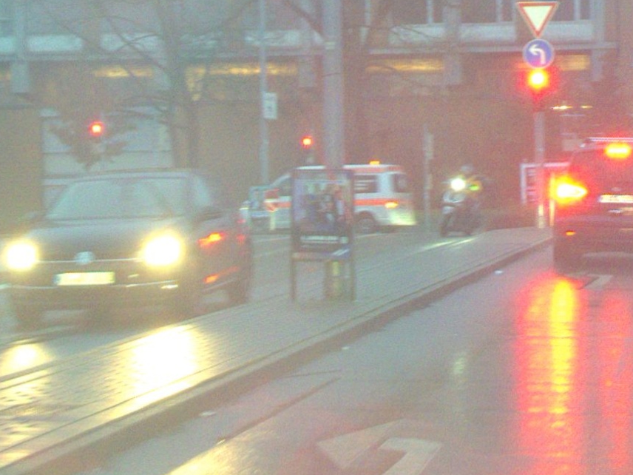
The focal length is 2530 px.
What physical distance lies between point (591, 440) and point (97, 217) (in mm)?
41119

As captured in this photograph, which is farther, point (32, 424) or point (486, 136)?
point (486, 136)

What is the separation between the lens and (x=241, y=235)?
10.7 metres

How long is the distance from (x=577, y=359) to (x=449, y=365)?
259cm

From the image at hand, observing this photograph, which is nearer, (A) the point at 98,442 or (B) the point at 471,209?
(A) the point at 98,442

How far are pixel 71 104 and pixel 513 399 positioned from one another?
41.1m

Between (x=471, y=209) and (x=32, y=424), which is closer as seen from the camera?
(x=32, y=424)

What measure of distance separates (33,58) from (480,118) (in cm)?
4108

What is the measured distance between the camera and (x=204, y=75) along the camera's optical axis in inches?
418

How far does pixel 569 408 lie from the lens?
51.2 metres

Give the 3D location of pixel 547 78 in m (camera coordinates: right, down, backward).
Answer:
(4.67, -3.19, -51.09)

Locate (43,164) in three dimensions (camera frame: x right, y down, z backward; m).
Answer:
(-1.13, -0.30, -10.50)

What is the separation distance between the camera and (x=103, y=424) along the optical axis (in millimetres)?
10440

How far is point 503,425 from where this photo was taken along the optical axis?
168 feet

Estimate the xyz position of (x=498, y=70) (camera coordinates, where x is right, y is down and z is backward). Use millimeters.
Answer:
(3690, -3358, -51180)

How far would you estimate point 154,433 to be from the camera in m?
10.5

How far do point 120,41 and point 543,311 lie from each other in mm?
41137

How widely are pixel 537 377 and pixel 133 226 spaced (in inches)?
1618

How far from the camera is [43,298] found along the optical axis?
10.5m

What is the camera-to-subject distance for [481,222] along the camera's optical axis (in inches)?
2023

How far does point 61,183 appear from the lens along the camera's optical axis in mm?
10560
